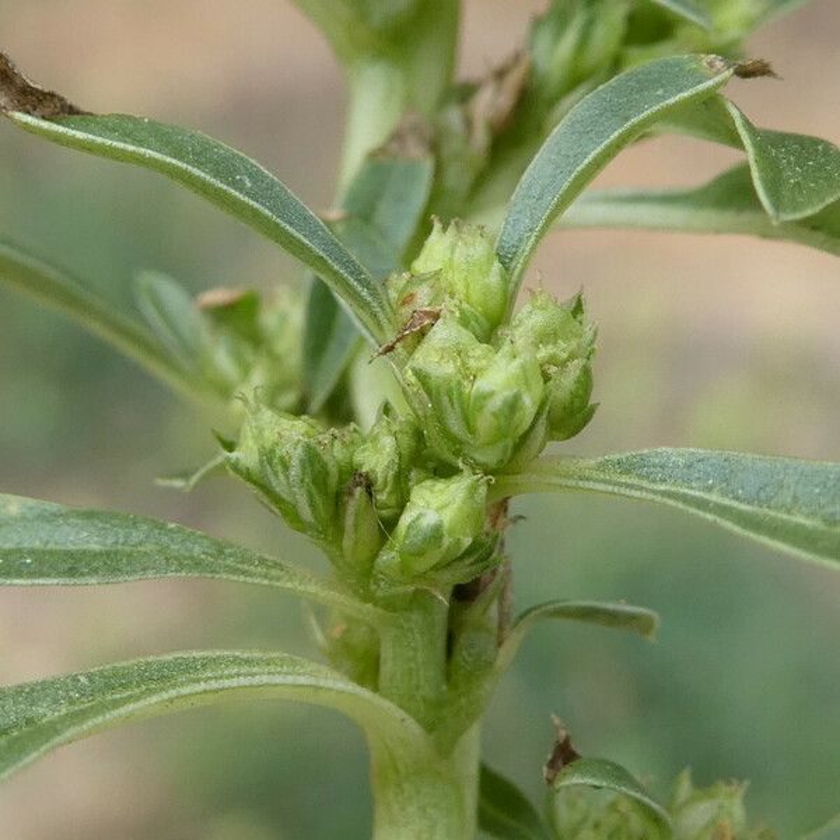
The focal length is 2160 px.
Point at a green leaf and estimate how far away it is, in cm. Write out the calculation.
Location: (230, 196)
Opposite edges: (11, 112), (389, 308)
Apparent size = √((389 − 11)² + (308 − 112)²) = 426 px
True size ≈ 1.1 cm
Distance from the camera = focal length × true size / apparent size = 2160 × 1.1 / 426 = 5.6 cm
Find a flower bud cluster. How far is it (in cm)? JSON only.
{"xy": [492, 356], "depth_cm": 5.5}
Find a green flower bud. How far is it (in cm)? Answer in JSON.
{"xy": [476, 392], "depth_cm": 5.4}
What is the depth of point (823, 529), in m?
0.052
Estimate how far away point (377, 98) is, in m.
0.071
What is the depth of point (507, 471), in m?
0.055
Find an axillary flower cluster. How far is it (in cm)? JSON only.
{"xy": [431, 431], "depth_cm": 5.5}
